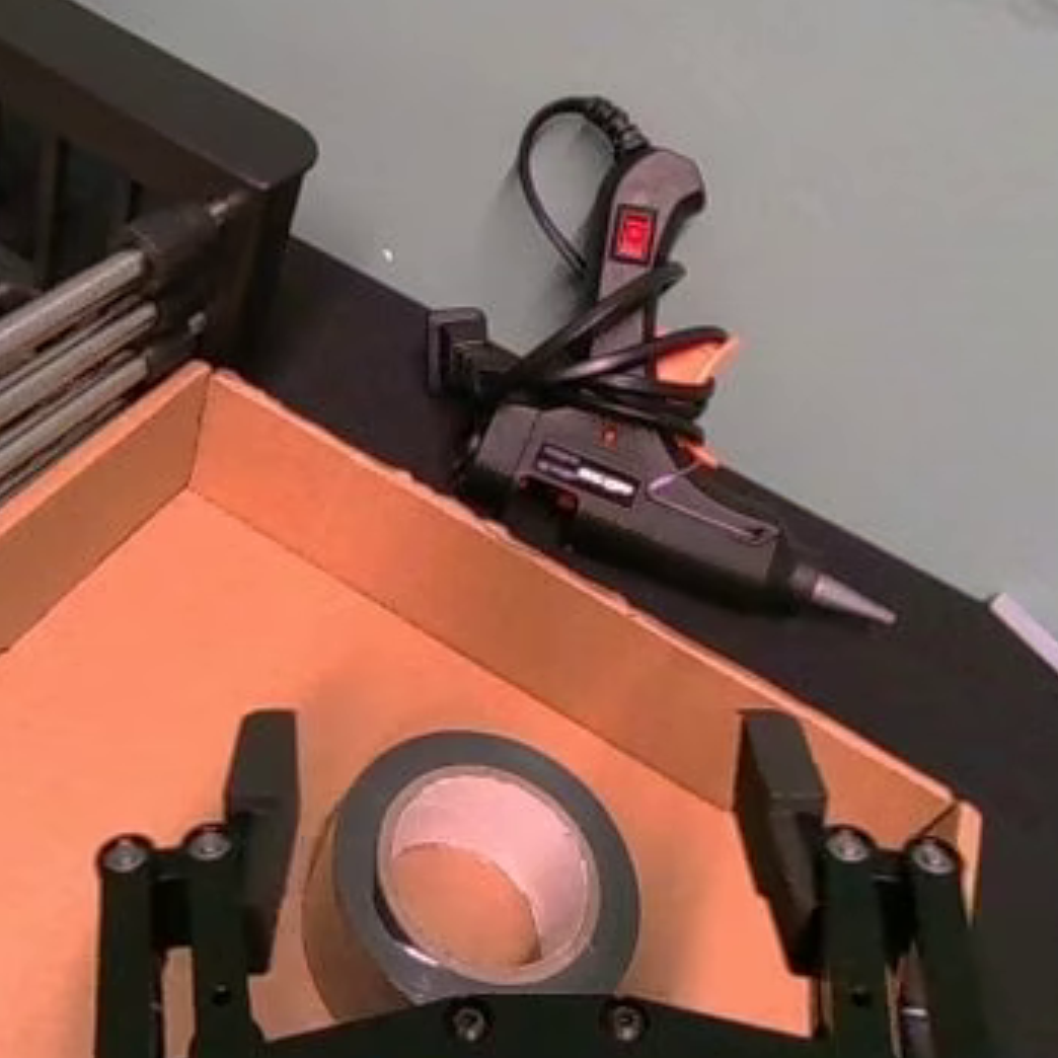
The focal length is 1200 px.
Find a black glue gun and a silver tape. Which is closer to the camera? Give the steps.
Black glue gun: at (588, 418), depth ≈ 32.1 cm
Silver tape: at (487, 798), depth ≈ 23.9 cm
Depths: 23.9 < 32.1
Answer: silver tape
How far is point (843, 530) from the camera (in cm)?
36.9
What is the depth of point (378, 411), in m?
0.354
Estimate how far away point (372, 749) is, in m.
0.264
